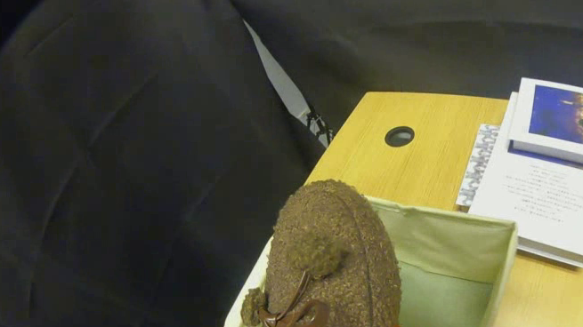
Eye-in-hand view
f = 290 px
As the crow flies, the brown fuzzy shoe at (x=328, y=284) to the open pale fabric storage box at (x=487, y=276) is 24.8 cm.
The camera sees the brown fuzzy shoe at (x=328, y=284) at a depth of 11.3 cm.
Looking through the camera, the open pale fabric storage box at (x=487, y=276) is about 24.2 cm away.
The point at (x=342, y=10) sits 59.7 cm from the camera.
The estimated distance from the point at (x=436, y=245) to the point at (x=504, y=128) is 23.3 cm.
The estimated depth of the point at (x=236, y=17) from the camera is 76.4 cm.
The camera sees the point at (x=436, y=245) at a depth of 25.2 cm.
